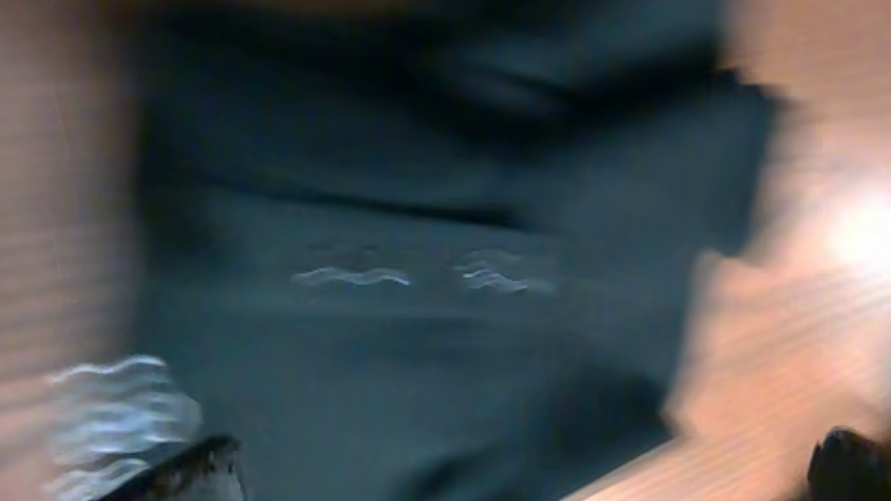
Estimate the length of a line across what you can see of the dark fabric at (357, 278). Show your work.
True size ≈ 23.6 cm
Opposite edges: (140, 308), (748, 226)
Size in pixels = √((748 − 140)² + (308 − 226)²) = 614 px
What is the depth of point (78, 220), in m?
0.167
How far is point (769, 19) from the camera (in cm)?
24.1
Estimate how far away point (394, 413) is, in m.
0.227
